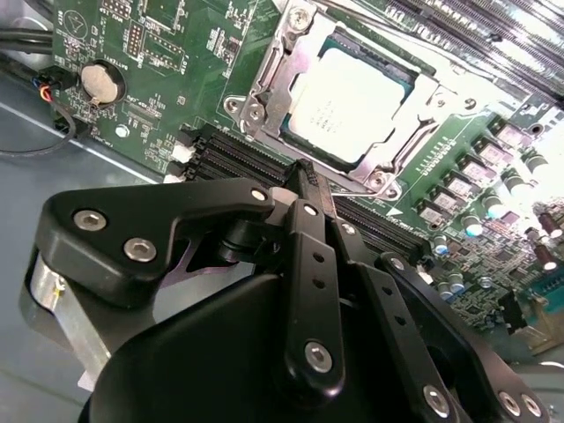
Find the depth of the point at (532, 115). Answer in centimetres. Maybe 15.1cm.
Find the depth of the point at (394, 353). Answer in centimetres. Maybe 7.5cm.
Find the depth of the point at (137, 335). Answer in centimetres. Maybe 6.3cm.
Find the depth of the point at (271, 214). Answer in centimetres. Maybe 11.9cm.
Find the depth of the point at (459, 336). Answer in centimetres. Maybe 9.7cm.
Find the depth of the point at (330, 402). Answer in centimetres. Maybe 6.2cm.
